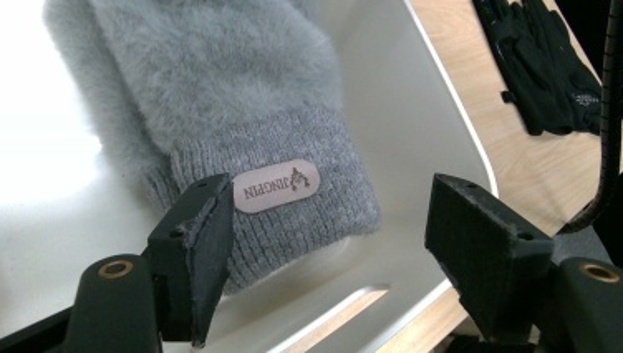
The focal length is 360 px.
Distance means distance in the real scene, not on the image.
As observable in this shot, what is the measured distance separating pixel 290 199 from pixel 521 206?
0.906 ft

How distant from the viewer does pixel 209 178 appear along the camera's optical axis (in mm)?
97

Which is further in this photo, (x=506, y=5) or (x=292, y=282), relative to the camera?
(x=506, y=5)

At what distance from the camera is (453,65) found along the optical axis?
363 mm

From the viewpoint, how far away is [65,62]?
0.176 metres

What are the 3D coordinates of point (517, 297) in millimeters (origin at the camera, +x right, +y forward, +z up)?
(40, 71, -23)

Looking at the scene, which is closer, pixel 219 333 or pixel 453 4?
pixel 219 333

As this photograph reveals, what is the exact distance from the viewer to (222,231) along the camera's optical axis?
90 mm

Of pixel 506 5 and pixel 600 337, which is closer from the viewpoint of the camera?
pixel 600 337

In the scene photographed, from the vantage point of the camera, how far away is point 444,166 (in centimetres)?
17.7

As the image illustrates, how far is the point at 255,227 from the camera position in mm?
152

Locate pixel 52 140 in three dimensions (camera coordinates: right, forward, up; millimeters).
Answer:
(-122, 165, 17)

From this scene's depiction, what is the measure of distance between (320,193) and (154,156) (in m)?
0.077

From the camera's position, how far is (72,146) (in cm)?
16.8

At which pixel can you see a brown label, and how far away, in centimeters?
(275,184), 15.6 centimeters

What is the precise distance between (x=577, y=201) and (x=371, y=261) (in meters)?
0.320

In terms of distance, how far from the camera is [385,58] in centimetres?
19.0

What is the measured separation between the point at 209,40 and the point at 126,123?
57 mm
